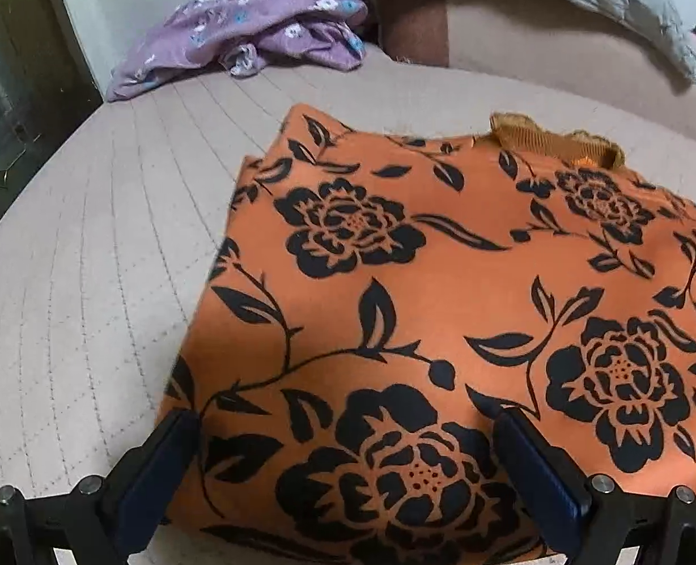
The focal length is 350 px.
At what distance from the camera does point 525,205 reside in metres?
0.19

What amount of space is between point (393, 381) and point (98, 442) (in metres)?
0.15

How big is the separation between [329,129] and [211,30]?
36.0cm

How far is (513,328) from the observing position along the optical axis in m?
0.14

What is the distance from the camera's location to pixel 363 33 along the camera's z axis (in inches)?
18.65

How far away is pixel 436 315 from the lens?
139 millimetres

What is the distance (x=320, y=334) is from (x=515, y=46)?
0.52 m

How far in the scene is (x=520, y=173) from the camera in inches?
8.16

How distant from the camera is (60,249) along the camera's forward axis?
0.760ft

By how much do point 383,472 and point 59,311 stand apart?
9.51 inches

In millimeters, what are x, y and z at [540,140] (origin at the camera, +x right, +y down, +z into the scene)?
(160, -121, 240)

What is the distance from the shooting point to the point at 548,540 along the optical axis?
2.26 inches

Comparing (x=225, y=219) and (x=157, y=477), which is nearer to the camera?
(x=157, y=477)

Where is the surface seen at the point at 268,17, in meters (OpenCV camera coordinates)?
(-0.098, -0.340, 0.339)

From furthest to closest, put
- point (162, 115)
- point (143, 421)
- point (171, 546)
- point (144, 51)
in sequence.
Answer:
point (144, 51)
point (162, 115)
point (143, 421)
point (171, 546)

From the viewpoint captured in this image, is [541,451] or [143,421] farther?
[143,421]

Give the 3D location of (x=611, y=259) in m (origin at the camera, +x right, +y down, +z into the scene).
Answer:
(0.148, -0.016, 0.153)

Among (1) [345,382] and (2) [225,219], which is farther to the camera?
(2) [225,219]

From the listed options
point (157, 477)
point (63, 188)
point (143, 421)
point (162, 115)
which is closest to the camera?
point (157, 477)

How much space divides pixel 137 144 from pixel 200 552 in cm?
40.3

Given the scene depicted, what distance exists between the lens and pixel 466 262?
0.16 meters

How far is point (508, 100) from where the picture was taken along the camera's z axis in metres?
0.34

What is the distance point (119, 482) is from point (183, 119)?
40.0 cm
